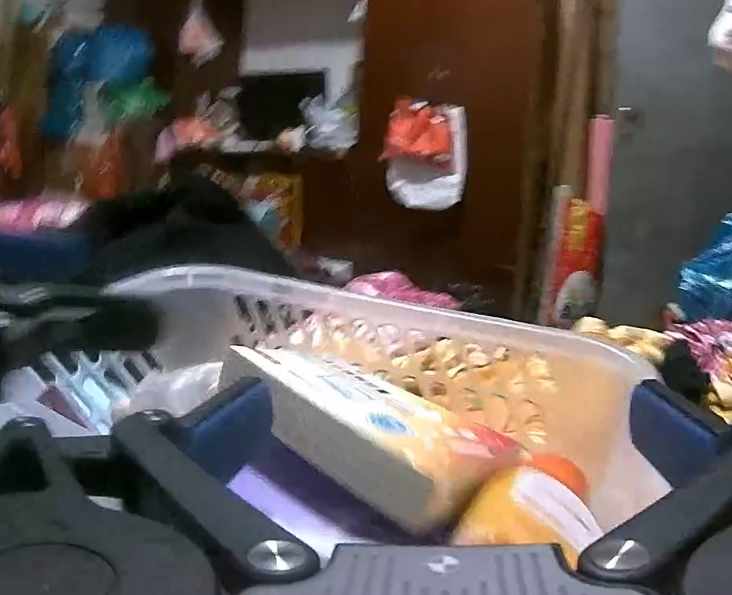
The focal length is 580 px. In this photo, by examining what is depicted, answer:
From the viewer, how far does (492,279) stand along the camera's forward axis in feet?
8.015

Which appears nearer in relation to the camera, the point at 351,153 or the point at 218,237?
the point at 218,237

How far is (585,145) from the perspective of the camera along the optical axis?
2.450m

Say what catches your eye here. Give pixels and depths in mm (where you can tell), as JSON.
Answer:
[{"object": "clear plastic basket", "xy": [428, 315]}, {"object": "brown wardrobe", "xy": [452, 37], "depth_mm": 2251}, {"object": "orange-capped bottle", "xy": [538, 495]}]

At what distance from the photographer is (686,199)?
2.267 m

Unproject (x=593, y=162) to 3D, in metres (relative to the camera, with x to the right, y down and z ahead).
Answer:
(1.027, -0.611, 2.470)

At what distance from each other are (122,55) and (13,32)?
0.957 meters

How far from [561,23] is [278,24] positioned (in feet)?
5.494

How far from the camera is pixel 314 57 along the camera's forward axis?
308.9cm

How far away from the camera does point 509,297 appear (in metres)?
2.426

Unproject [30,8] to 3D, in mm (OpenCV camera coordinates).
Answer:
(-2177, -1702, 2883)

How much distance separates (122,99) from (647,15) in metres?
2.659

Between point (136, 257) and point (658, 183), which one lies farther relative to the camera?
point (658, 183)

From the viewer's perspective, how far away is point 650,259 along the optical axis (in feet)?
7.856

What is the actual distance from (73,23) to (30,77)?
438 mm

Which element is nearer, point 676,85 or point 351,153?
point 676,85

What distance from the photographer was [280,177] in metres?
2.814

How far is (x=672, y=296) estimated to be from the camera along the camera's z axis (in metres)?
2.380
